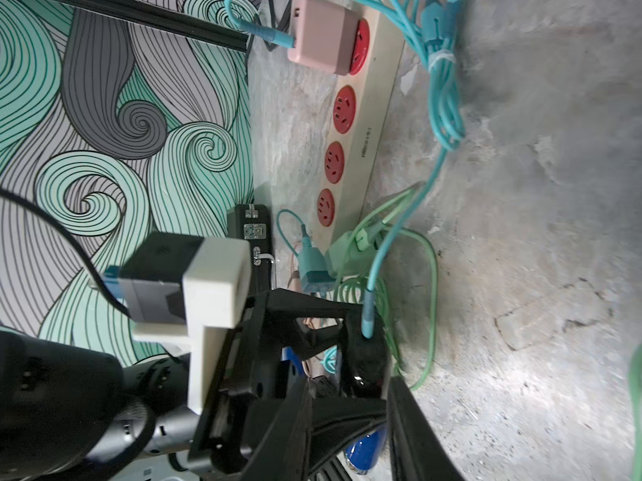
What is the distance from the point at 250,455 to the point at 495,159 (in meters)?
0.20

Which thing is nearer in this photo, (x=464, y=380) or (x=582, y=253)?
(x=582, y=253)

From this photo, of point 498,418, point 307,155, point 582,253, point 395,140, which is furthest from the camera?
point 307,155

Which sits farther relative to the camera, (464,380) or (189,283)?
(464,380)

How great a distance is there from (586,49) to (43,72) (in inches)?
33.51

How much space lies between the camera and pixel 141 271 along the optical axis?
0.12 metres

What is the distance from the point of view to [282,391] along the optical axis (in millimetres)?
192

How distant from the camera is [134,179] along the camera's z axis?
0.65 meters

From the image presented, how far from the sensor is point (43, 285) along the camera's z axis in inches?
23.71

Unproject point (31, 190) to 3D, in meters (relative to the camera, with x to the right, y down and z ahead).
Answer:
(-0.570, -0.093, 0.588)

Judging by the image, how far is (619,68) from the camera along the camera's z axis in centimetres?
10.0

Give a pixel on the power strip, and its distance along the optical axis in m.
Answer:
[352,137], 0.232 m

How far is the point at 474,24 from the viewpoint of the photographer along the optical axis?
0.15 meters

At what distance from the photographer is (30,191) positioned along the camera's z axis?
0.59m

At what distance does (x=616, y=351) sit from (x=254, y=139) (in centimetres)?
67.5

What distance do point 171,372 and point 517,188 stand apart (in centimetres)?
23.5

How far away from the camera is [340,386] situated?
17.2cm

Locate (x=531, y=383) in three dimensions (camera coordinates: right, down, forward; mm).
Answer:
(115, 72, 138)
